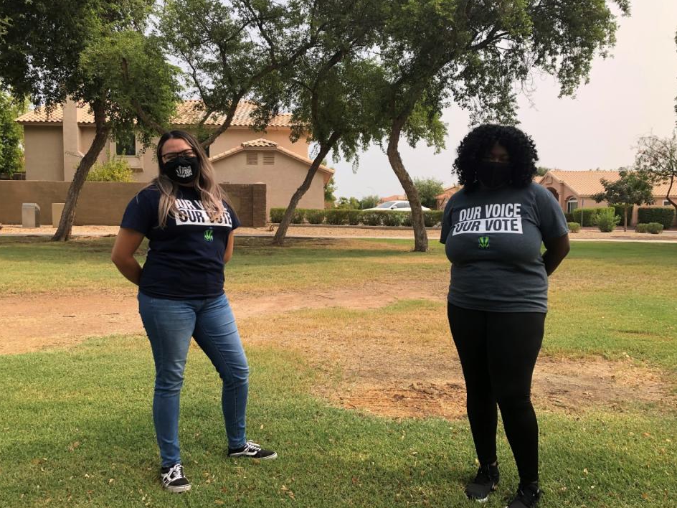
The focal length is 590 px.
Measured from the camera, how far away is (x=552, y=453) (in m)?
3.53

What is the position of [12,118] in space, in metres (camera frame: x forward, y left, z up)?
(47.01, 25.83, 10.71)

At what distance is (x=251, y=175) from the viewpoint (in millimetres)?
37245

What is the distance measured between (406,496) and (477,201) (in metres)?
1.55

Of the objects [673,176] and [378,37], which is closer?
[378,37]

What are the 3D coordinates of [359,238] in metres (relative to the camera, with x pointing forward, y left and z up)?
(26.45, -0.95, 0.69)

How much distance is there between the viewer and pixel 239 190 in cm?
3101

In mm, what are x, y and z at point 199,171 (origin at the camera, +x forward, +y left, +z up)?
(3105, 727, 430)

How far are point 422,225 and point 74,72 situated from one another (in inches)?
469

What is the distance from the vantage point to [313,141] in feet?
75.3

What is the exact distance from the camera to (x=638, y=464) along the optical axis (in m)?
3.36

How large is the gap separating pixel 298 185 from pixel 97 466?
3404 centimetres

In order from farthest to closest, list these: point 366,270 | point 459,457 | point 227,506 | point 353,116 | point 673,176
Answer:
point 673,176 → point 353,116 → point 366,270 → point 459,457 → point 227,506

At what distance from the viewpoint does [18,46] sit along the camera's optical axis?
16556mm

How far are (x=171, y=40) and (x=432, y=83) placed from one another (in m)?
8.08

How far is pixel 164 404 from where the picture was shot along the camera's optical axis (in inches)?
121

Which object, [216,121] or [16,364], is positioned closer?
[16,364]

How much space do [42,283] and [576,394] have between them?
30.6 feet

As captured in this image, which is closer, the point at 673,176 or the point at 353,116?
the point at 353,116

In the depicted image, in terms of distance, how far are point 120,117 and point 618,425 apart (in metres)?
19.8

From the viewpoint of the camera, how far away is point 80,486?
312cm

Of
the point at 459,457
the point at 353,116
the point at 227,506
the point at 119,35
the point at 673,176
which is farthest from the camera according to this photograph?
the point at 673,176

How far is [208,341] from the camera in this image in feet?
10.4
